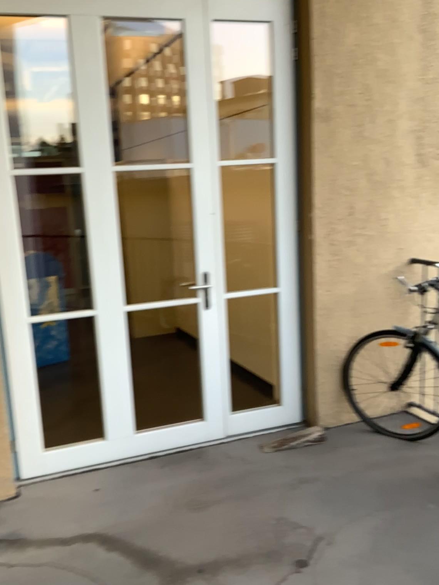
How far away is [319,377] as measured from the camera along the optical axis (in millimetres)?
3918

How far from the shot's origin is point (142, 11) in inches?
130

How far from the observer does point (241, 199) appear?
16.2 ft

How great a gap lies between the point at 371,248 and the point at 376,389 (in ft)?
3.03

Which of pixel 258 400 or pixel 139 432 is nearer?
pixel 139 432

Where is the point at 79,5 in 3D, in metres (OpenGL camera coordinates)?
(-0.72, 1.47, -3.18)

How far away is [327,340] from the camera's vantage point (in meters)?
3.89

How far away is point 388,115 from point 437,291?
1.10 m

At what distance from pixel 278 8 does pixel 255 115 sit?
1180mm

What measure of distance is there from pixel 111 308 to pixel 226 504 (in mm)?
1235

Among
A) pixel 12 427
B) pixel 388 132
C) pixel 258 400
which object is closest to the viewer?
pixel 12 427

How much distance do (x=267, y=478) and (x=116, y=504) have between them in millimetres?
806

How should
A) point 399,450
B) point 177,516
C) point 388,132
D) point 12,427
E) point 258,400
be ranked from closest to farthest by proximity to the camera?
1. point 177,516
2. point 12,427
3. point 399,450
4. point 388,132
5. point 258,400

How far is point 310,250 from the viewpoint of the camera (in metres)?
3.81

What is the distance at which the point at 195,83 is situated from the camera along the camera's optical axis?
11.5 feet

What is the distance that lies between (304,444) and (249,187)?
210cm

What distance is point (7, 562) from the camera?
2662 millimetres

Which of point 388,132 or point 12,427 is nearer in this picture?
point 12,427

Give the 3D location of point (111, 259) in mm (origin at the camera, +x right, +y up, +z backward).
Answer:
(-602, 183, -3427)

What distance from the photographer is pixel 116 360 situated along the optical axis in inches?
140

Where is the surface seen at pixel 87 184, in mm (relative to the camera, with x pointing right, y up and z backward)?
(-692, 569, -3255)

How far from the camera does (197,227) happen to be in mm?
3630

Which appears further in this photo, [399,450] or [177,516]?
[399,450]
